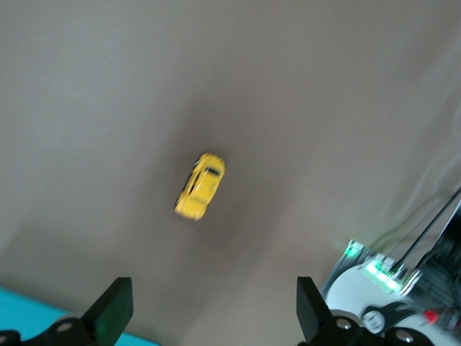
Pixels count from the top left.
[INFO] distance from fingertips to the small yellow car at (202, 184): 263 millimetres
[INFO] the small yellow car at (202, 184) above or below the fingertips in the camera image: above
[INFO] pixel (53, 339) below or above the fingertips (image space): below
